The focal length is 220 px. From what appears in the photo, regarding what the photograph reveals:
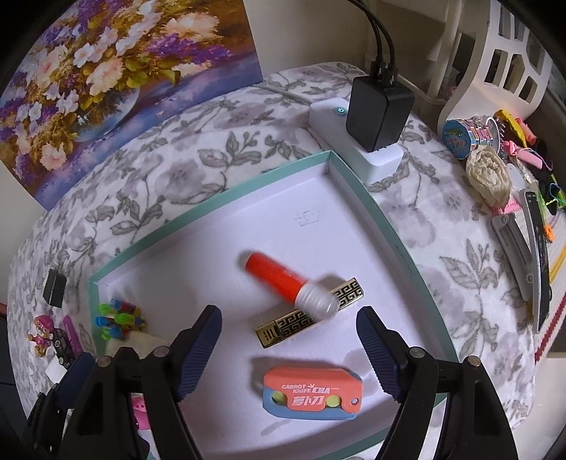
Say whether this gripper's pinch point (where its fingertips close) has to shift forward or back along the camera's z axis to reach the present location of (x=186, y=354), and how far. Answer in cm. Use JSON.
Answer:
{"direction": "back", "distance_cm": 5.7}

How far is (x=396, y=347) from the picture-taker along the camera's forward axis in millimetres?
72

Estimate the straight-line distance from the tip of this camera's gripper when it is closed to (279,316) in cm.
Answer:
3.8

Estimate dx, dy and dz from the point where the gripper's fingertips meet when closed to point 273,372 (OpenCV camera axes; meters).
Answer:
(-0.010, 0.048, 0.004)

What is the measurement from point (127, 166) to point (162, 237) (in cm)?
19.3

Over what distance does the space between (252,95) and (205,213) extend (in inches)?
9.06

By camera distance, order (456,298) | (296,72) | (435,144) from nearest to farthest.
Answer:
(456,298)
(435,144)
(296,72)

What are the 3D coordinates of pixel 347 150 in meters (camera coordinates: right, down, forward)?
(0.061, -0.099, 0.198)

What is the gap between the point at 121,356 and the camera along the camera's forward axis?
2.65 inches

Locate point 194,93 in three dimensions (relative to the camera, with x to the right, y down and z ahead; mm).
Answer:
(-153, -257, 269)

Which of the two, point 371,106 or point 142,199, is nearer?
point 371,106

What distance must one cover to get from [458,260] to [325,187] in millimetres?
152

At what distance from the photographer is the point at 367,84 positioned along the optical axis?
0.407ft

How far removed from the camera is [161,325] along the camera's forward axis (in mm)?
169

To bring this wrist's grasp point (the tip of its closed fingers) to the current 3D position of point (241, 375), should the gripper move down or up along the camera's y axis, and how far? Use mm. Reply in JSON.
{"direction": "down", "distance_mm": 64}

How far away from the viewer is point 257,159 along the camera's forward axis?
224mm

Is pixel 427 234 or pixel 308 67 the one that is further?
pixel 308 67

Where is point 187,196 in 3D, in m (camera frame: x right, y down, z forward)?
(-0.109, -0.058, 0.217)

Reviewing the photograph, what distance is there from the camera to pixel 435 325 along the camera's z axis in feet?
0.424

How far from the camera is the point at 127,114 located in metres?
0.241

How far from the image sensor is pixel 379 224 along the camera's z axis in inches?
6.44

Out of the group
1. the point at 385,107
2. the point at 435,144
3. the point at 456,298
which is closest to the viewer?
the point at 385,107

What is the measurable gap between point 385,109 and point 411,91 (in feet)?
0.126

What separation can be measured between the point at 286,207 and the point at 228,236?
0.193 ft

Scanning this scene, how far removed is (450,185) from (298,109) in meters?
0.213

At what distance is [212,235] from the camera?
7.62 inches
